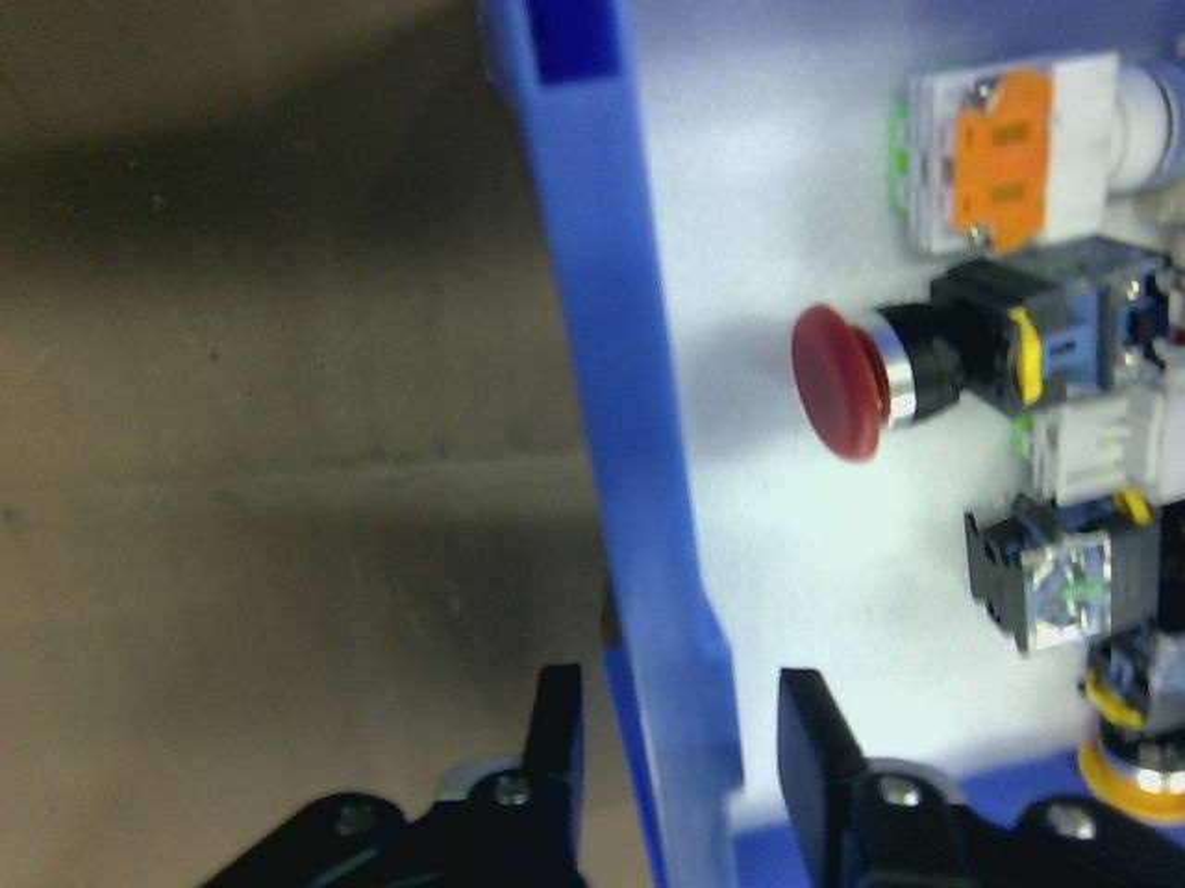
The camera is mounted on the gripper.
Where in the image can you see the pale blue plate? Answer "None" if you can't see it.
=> None
